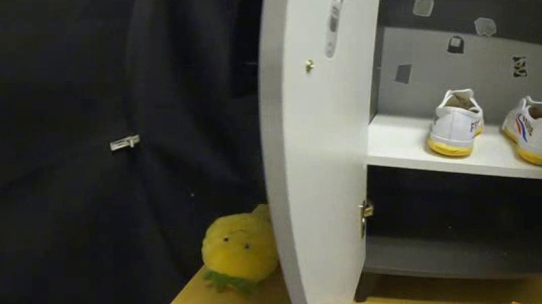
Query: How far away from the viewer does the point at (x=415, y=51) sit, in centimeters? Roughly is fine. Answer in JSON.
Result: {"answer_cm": 54}
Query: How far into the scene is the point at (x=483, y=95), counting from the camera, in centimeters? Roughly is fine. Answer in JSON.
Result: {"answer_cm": 51}
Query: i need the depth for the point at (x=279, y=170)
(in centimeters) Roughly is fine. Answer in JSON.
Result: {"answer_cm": 18}
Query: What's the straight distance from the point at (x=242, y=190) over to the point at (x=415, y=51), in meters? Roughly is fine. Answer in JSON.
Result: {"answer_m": 0.63}
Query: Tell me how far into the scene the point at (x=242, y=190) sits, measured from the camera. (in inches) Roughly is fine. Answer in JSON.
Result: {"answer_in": 37}
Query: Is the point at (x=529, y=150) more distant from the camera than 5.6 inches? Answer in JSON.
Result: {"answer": true}
